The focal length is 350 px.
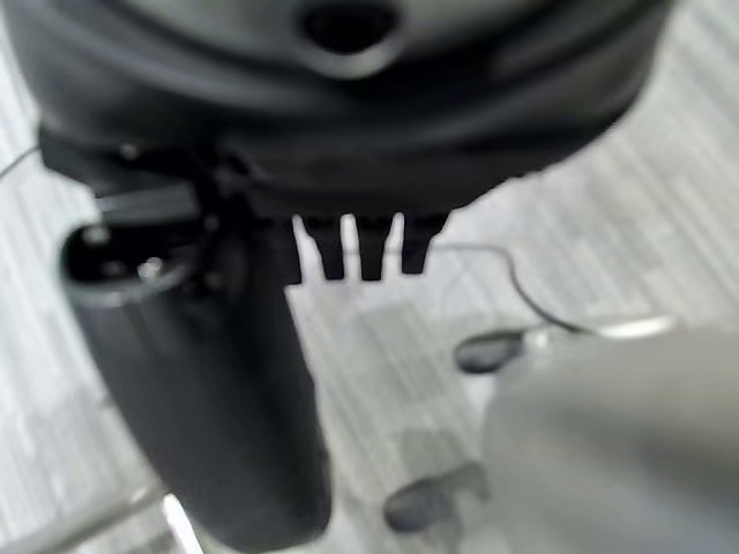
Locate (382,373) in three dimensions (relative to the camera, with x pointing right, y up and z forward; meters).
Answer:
(0.026, -0.148, 0.609)

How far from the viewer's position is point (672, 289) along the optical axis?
591 mm

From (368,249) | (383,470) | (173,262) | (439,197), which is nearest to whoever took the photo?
(173,262)

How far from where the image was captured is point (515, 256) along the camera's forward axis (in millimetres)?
625

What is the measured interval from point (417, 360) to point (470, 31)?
585 mm

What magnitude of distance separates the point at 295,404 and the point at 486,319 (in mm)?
587

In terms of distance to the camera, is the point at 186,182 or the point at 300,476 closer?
the point at 186,182

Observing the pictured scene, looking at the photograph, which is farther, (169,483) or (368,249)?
(368,249)

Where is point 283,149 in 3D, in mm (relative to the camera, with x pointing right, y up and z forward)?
(-12, 20, 50)

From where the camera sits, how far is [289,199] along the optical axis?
6.3cm

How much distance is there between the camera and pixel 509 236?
632mm

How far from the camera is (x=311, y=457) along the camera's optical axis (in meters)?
0.083

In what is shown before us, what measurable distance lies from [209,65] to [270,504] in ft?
0.281

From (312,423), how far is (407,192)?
0.058 m

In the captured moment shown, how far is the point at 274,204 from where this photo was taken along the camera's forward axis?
63 millimetres

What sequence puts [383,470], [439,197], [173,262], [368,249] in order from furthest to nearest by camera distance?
[383,470] → [368,249] → [439,197] → [173,262]

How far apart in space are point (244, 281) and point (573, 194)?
727 mm

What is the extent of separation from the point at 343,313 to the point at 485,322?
0.251 m

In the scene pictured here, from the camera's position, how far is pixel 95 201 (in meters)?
0.059

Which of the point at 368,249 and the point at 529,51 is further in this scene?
the point at 368,249

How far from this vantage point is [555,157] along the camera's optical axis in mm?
67

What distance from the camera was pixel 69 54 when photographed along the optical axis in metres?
0.046

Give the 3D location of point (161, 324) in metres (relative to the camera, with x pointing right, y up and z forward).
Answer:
(-0.027, -0.005, 0.046)
